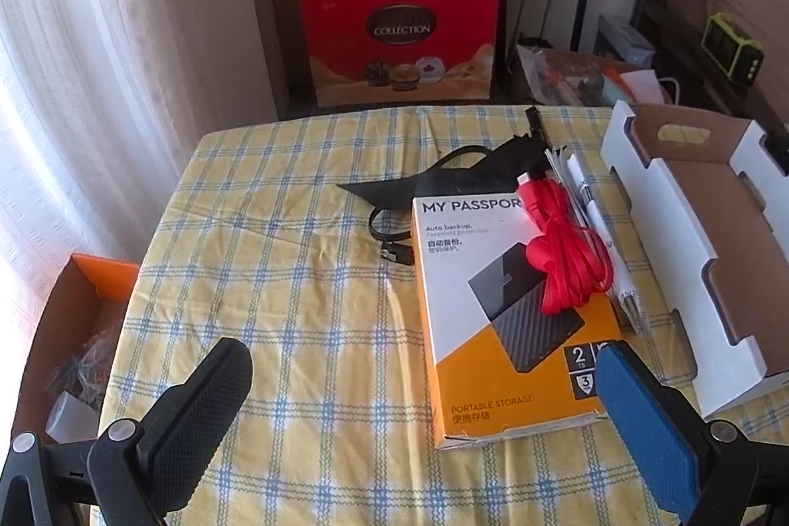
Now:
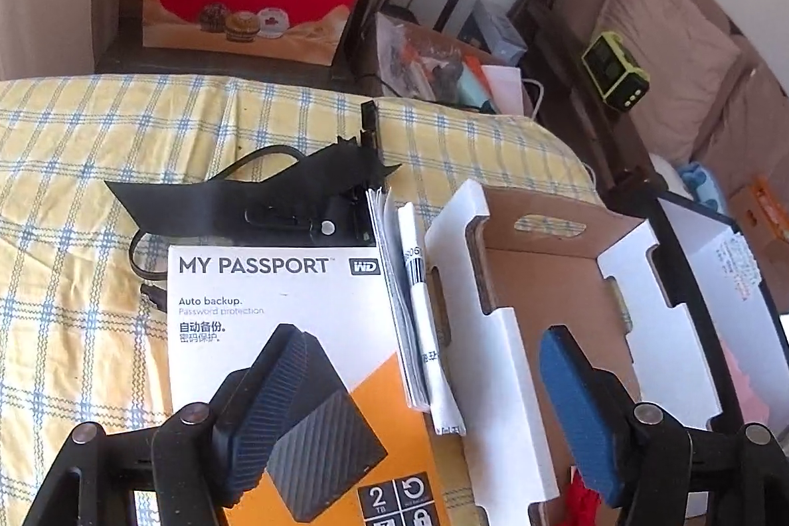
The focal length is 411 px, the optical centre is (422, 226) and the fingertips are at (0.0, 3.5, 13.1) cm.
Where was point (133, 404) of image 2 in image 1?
[377, 326]
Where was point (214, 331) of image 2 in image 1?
[453, 244]
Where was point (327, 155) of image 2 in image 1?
[508, 146]
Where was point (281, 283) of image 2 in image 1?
[498, 214]
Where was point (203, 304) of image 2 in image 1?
[444, 229]
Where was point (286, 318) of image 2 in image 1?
[504, 235]
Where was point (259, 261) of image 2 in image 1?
[480, 202]
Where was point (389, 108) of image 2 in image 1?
[548, 110]
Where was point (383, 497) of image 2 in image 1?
[583, 355]
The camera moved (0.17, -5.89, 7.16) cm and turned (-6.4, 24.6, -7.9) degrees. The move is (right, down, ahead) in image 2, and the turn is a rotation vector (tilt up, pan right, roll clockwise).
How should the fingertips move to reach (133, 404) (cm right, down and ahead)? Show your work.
Same point in image 1: (377, 326)
Lens distortion: too large to triangulate
Depth by eye ~ 14.2 cm
Right of the camera ~ -13.4 cm
Down from the camera ~ 8.3 cm
From the fingertips = (right, down, depth) - fingertips = (-13.4, 8.3, 14.2) - (0.0, 3.5, 13.1) = (-13.4, 4.8, 1.1) cm
Between the fingers? no
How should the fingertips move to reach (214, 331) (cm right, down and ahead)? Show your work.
Same point in image 1: (453, 244)
Lens distortion: too large to triangulate
Depth by eye ~ 13.9 cm
Right of the camera ~ -8.0 cm
Down from the camera ~ 4.0 cm
From the fingertips = (right, down, depth) - fingertips = (-8.0, 4.0, 13.9) - (0.0, 3.5, 13.1) = (-8.0, 0.5, 0.8) cm
Between the fingers? no
